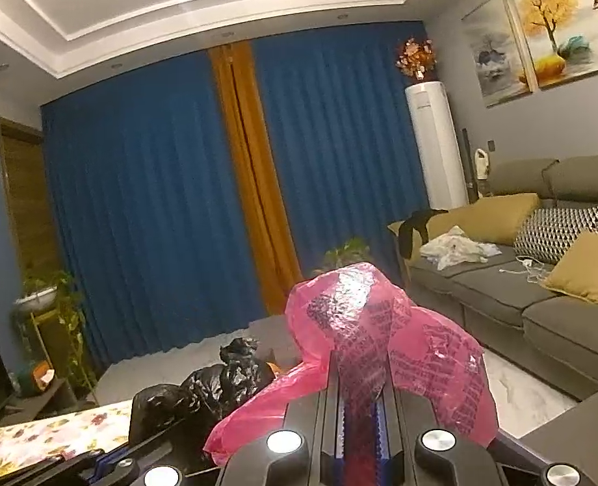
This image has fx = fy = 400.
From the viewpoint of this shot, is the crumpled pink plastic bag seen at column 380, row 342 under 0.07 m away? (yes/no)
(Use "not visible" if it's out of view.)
No

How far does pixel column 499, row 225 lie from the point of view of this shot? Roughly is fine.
2.4 m

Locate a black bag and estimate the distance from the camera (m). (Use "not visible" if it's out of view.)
column 224, row 381, 0.2 m

